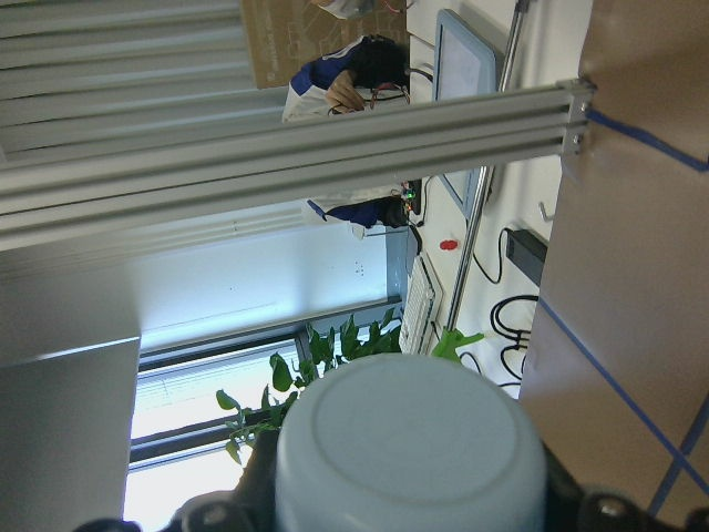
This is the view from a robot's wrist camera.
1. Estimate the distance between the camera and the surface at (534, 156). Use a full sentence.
The range from the camera to the surface at (534, 156) is 0.496 m.
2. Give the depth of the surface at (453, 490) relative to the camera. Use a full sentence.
As far as I can tell, the surface at (453, 490) is 0.100 m from the camera.
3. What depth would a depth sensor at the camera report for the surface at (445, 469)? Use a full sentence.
The surface at (445, 469) appears at a camera distance of 0.104 m.
